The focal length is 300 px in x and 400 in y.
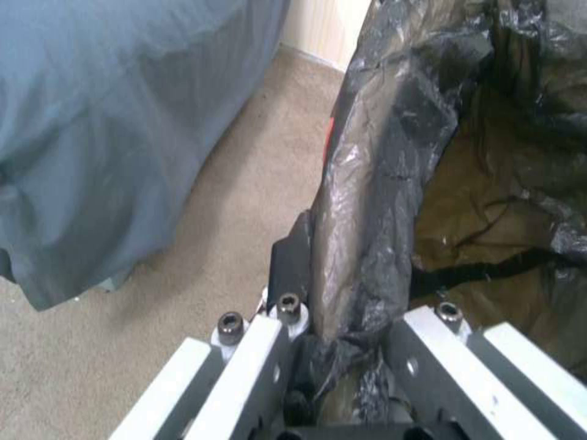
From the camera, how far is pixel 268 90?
785mm

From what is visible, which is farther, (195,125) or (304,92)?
(304,92)

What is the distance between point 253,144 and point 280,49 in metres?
0.380

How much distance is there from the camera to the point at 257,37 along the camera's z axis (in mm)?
507

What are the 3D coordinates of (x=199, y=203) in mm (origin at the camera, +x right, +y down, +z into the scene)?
(-169, -32, 549)

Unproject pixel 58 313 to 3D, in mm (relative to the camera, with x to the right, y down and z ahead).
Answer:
(-314, 87, 402)

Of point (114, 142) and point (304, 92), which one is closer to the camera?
point (114, 142)

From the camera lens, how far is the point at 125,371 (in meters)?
0.384

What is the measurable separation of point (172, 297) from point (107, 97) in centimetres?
26.3

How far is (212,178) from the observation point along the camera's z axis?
588mm

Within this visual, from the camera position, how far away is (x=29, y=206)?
20.2cm

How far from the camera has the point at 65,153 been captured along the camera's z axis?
0.699 feet

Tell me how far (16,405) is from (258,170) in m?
0.444

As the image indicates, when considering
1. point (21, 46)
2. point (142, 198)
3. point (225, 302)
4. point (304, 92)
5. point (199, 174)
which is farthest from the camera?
point (304, 92)

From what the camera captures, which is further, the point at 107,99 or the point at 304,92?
the point at 304,92

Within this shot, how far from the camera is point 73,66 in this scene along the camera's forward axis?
221mm

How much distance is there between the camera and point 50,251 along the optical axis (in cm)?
21.9

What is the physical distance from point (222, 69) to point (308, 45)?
1.978 ft

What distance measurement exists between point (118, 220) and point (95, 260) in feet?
0.100

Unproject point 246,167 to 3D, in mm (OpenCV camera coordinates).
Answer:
(-94, -91, 621)

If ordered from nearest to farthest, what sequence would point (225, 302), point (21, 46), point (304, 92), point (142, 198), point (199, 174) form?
point (21, 46) → point (142, 198) → point (225, 302) → point (199, 174) → point (304, 92)

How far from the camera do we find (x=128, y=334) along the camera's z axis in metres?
0.408

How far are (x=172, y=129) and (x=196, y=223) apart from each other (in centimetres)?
22.1
